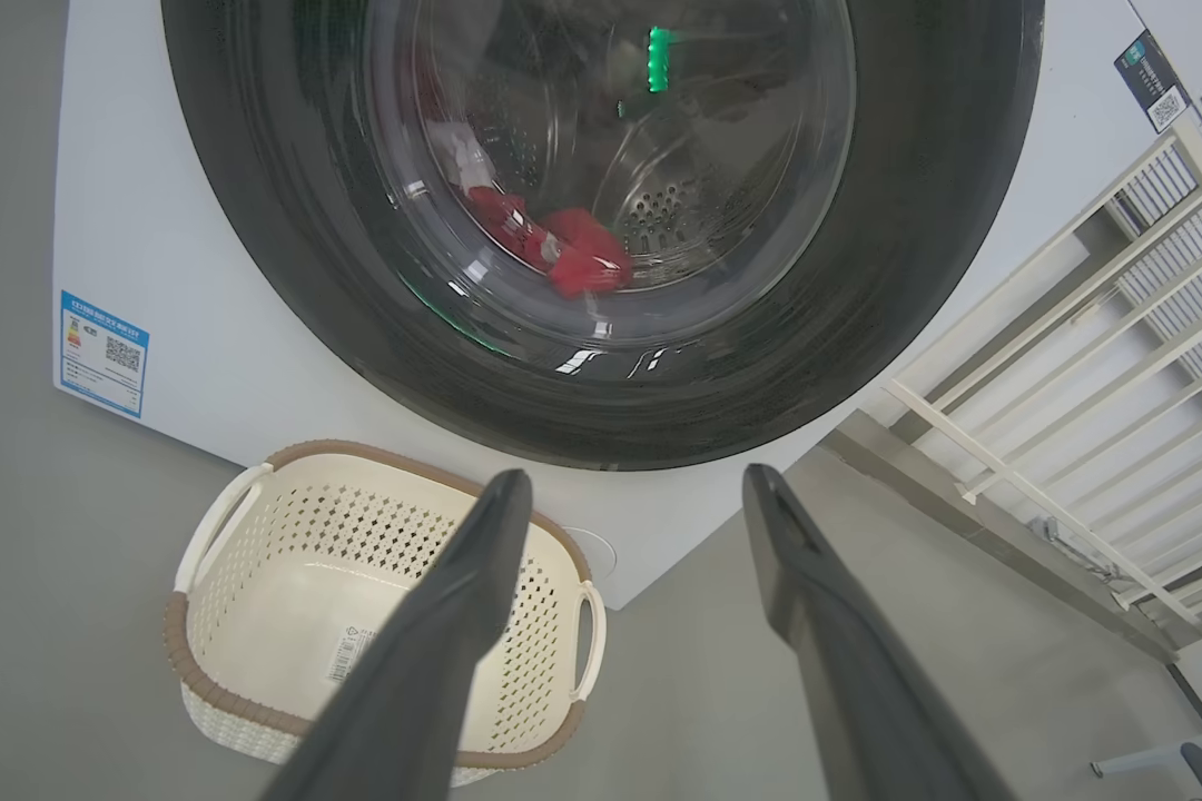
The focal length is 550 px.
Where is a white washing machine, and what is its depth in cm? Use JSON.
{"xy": [745, 157], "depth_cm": 39.3}
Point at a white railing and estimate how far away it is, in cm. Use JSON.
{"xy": [1135, 465], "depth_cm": 157.9}
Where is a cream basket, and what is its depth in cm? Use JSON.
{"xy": [324, 532], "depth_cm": 50.0}
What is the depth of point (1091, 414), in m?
1.48
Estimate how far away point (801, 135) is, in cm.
37.1
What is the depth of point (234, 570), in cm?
41.6
